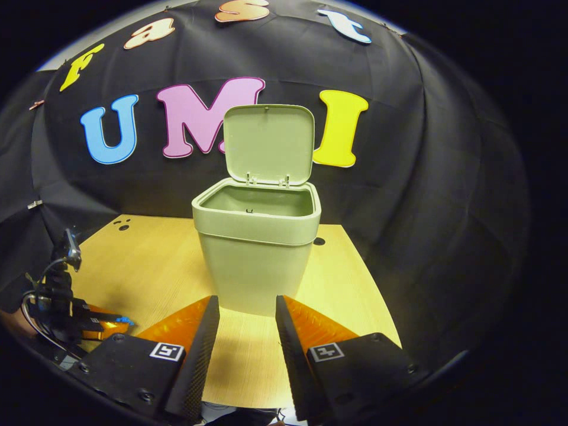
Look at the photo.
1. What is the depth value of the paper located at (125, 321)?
approximately 0.218 m
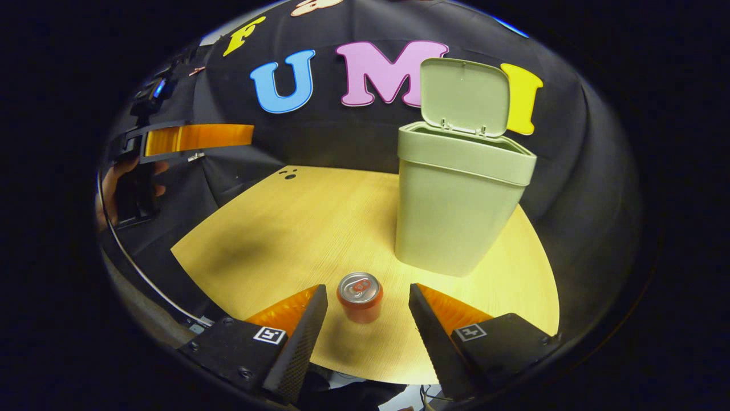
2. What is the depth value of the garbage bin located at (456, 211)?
approximately 0.231 m
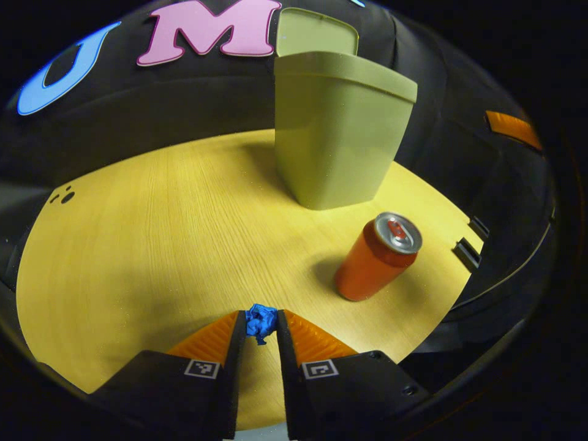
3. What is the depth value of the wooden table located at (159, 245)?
approximately 0.229 m
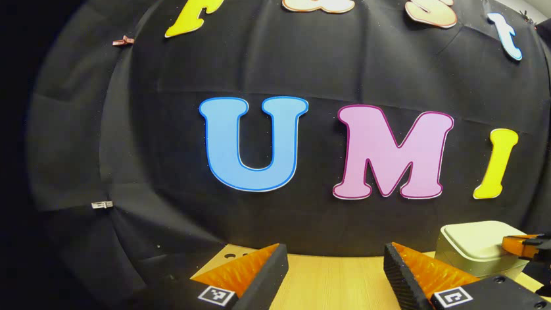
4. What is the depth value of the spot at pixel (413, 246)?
approximately 0.548 m
